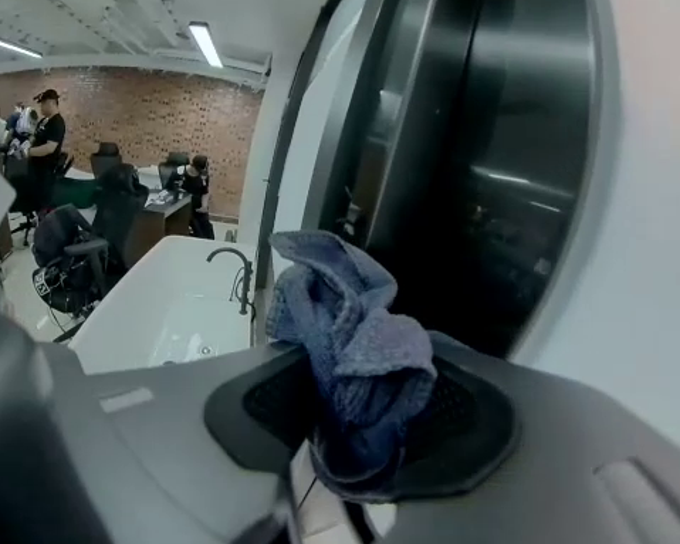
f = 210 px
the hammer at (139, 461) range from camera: Hammer not found.
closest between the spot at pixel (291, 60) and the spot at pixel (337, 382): The spot at pixel (337, 382).
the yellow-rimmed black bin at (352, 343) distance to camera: Not visible.
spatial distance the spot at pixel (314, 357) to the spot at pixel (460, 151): 12.8 cm.
